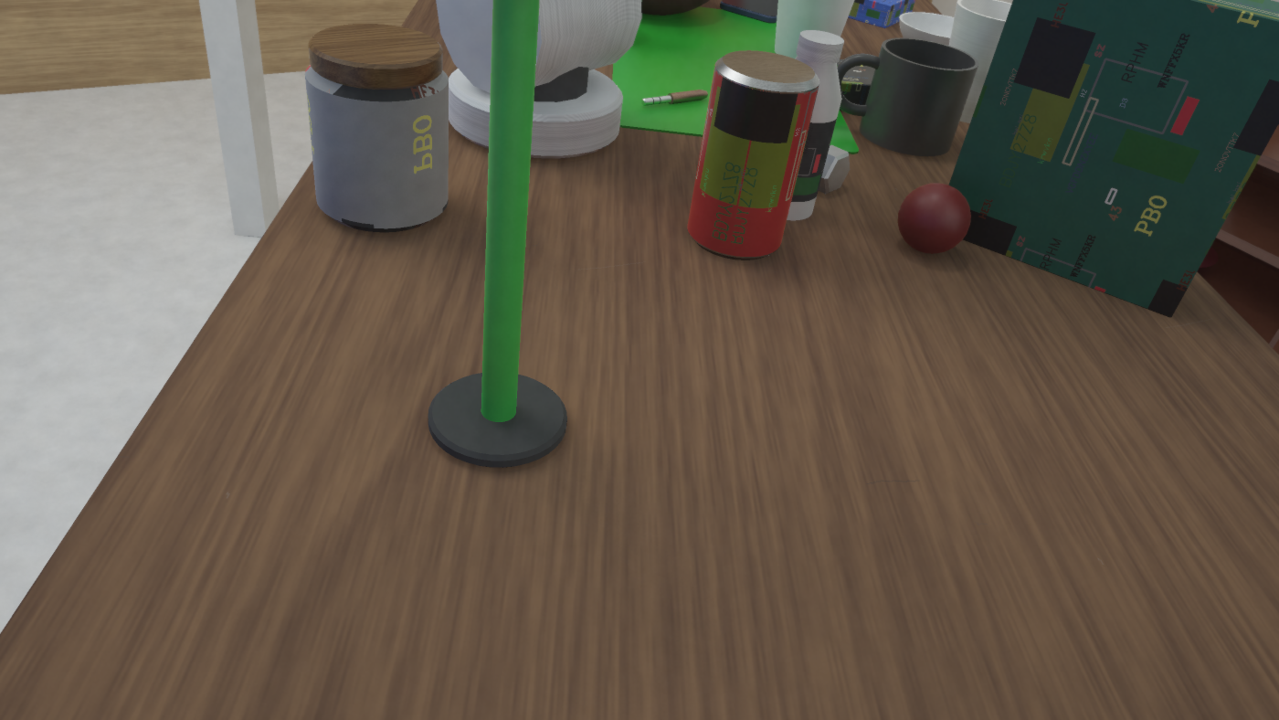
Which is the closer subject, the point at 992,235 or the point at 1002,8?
the point at 992,235

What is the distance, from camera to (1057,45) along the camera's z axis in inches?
23.37

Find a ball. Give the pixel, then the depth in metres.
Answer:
[934,218], 0.628 metres

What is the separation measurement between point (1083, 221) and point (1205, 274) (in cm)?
127.3

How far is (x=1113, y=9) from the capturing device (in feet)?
1.863

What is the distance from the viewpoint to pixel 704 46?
0.988m

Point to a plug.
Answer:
(677, 98)

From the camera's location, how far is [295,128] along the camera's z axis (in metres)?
2.670

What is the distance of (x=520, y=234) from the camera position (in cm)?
38.6

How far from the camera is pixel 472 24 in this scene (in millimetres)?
674

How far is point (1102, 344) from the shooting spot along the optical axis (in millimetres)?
588

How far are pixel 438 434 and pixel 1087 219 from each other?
46.6 centimetres

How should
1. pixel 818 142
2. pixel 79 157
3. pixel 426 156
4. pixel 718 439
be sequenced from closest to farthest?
1. pixel 718 439
2. pixel 426 156
3. pixel 818 142
4. pixel 79 157

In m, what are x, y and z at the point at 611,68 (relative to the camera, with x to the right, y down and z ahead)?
(-0.027, -0.286, 0.900)

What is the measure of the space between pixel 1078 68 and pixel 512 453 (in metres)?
0.445

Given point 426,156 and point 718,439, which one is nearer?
point 718,439

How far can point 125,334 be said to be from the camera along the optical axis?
1.808 meters

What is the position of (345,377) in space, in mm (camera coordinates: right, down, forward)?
(-149, 9, 468)

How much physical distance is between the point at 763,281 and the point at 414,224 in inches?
8.98
